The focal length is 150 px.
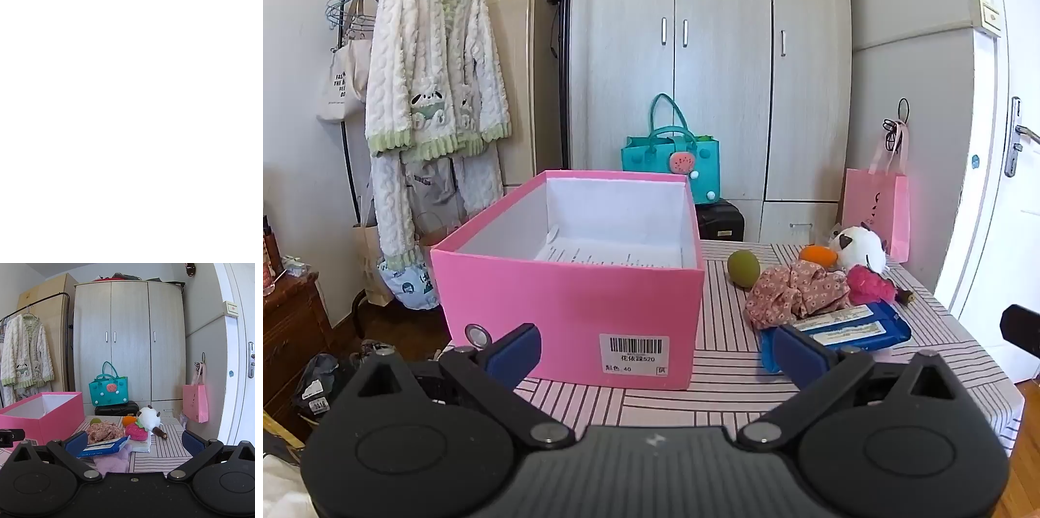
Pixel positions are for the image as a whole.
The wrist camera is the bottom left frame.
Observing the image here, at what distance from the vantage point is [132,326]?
1184 millimetres

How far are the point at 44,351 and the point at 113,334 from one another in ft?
2.110

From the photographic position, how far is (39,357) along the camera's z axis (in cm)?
111.4

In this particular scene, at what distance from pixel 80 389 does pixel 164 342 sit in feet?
2.800

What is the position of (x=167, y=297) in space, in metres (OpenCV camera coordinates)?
(0.364, -0.877, 1.140)

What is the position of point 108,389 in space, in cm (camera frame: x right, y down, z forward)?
(-13.5, -0.4, 107.8)

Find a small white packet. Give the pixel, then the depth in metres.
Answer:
(141, 444), 0.336 metres

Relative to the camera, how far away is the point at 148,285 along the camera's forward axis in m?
1.106

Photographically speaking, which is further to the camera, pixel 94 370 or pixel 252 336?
pixel 94 370

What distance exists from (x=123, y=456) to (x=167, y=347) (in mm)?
1154

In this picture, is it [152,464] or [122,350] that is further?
[122,350]

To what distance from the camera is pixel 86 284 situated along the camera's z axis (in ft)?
3.546

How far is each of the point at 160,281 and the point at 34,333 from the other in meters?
1.252

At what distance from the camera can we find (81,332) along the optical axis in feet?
3.848

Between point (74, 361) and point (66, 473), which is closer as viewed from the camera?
point (66, 473)

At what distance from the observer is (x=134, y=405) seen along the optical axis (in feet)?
3.719

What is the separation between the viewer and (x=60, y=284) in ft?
3.696

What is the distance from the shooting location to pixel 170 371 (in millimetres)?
1272
